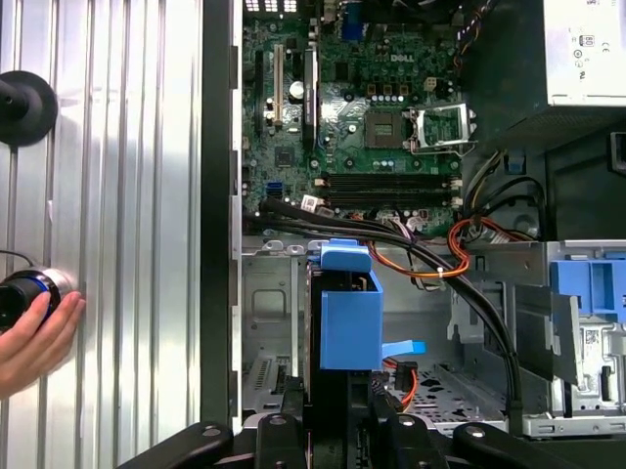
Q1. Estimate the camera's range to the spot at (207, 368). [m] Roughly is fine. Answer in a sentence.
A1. From where the picture was taken, the spot at (207, 368) is about 0.26 meters away.

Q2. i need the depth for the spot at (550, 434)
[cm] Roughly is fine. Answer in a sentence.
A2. The spot at (550, 434) has a depth from the camera of 27 centimeters.

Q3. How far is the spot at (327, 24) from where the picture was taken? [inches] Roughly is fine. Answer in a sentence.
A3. The range from the camera to the spot at (327, 24) is 17 inches.

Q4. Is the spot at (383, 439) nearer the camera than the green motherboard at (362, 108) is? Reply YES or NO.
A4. YES

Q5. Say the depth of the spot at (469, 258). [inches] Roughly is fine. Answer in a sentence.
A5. In this image, the depth of the spot at (469, 258) is roughly 16 inches.

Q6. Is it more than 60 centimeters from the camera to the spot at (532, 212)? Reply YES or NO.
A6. NO

